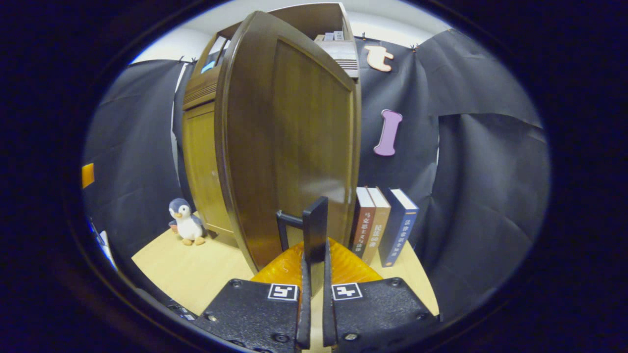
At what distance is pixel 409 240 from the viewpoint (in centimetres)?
94.8

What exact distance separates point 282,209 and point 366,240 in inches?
14.54

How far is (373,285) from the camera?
6.2cm

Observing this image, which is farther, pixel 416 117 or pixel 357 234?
pixel 416 117

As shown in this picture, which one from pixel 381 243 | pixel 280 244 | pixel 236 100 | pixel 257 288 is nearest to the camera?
pixel 257 288

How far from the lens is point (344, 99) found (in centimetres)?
25.2

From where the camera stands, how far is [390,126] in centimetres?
78.5

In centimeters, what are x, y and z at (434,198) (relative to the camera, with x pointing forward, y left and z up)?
(77.7, -75.8, -13.3)

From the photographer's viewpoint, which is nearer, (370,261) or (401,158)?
(370,261)

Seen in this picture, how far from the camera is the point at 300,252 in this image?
0.121 meters

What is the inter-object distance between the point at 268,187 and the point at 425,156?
1.002 metres

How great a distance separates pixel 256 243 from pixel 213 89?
1.557 feet

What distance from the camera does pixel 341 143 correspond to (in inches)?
10.65

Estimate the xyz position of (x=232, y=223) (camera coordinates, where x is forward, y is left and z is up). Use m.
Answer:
(0.113, 0.069, -0.040)

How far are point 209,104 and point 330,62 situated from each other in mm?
372

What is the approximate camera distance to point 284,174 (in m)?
0.148

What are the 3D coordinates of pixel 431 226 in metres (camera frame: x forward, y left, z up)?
(0.776, -0.754, -0.343)

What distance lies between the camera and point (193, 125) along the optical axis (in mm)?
361

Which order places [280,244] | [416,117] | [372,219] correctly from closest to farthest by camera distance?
[280,244]
[372,219]
[416,117]

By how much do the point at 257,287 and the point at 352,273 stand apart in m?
0.060

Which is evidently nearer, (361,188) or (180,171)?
(361,188)

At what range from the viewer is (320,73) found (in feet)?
0.544

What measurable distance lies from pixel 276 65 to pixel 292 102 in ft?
0.159
